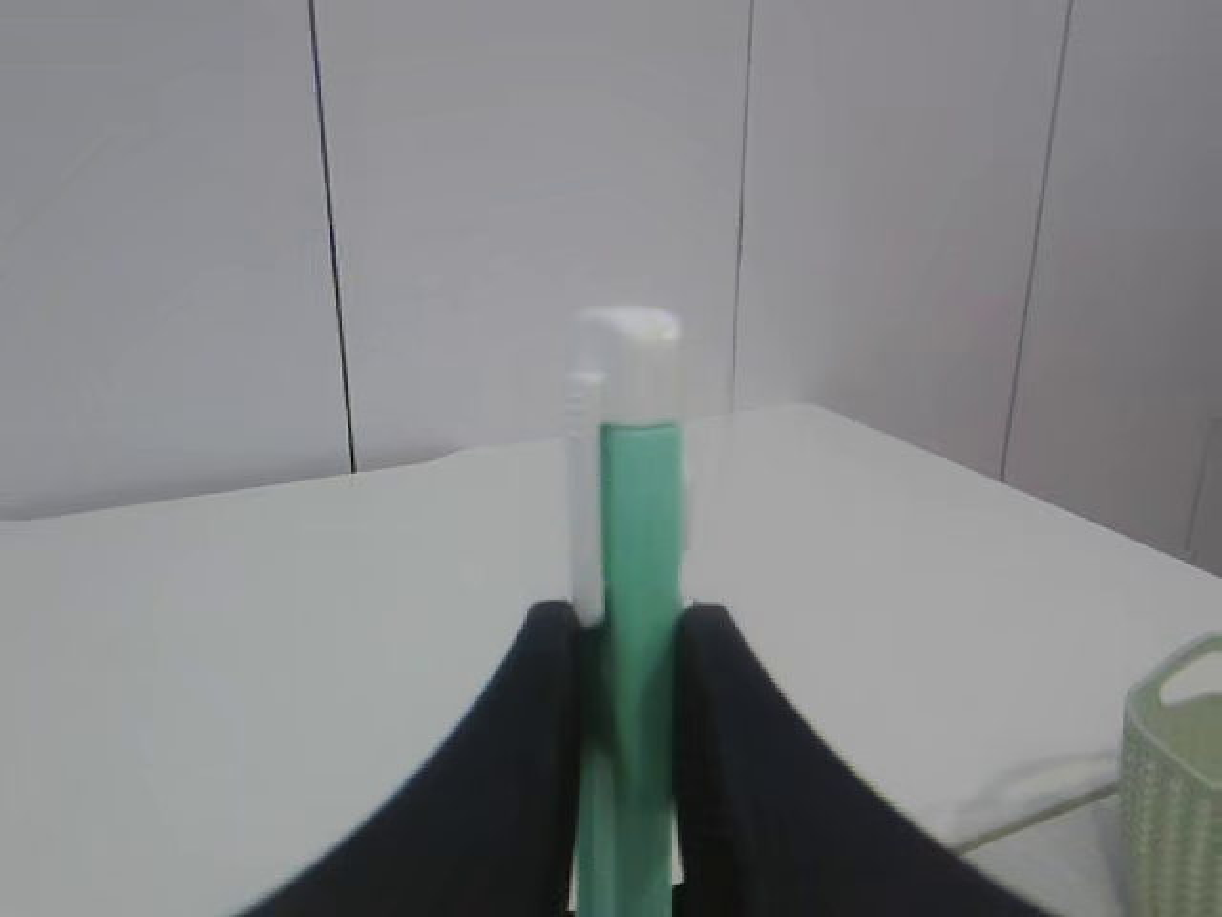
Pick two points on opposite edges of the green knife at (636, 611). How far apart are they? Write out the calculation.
Real span ≈ 1.3 cm
Edge pixels: (575, 611), (678, 611)
Span in the image = 678 - 575 = 103 px
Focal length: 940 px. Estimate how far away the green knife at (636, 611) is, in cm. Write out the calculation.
Distance = focal length · real span / span in the image = 940 · 1.3 / 103 = 11.9 cm
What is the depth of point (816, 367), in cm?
103.5
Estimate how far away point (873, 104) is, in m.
0.966
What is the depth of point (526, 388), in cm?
90.2
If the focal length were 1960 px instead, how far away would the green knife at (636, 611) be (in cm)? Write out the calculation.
Distance = focal length · real span / span in the image = 1960 · 1.3 / 103 = 24.7 cm
